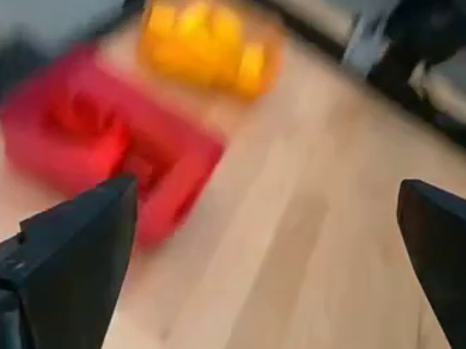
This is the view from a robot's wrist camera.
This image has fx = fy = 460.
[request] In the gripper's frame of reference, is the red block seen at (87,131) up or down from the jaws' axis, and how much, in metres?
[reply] The up/down move of the end effector in its own frame that lines it up with the red block seen at (87,131) is 0.111 m down.
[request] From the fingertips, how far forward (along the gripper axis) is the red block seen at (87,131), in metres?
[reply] The red block seen at (87,131) is 0.327 m ahead.
